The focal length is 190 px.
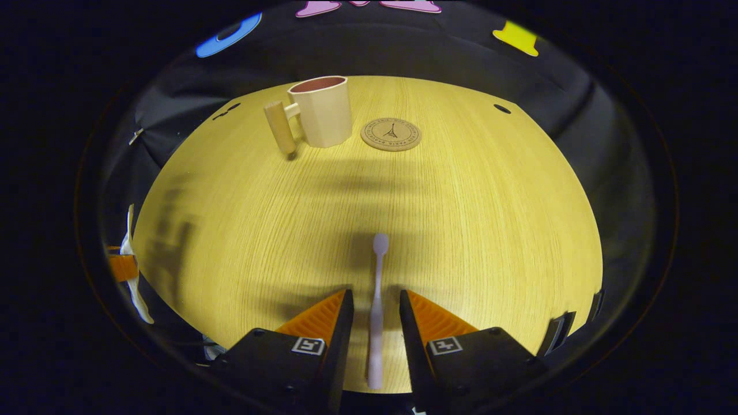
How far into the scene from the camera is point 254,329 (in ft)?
0.217

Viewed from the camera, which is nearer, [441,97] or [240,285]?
[240,285]

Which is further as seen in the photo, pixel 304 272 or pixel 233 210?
pixel 233 210

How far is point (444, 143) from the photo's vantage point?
0.794ft

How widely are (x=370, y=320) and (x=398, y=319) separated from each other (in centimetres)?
2.5

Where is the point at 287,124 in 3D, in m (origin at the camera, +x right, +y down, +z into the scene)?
(-0.098, -0.119, 0.180)

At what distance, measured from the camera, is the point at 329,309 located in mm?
110

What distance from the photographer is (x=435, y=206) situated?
0.189m

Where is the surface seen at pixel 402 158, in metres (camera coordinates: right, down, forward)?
(0.040, -0.079, 0.225)

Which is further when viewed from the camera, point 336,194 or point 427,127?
point 427,127

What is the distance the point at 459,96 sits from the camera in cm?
34.5

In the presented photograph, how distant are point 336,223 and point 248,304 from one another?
0.141 metres

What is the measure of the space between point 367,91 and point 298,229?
0.378 meters

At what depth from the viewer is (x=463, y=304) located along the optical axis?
0.137 m

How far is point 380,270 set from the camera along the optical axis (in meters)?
0.147

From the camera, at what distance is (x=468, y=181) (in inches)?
8.10

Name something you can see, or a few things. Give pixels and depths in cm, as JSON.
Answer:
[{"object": "toothbrush", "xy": [377, 300], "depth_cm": 14.2}]

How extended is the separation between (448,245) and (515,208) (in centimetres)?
11.8
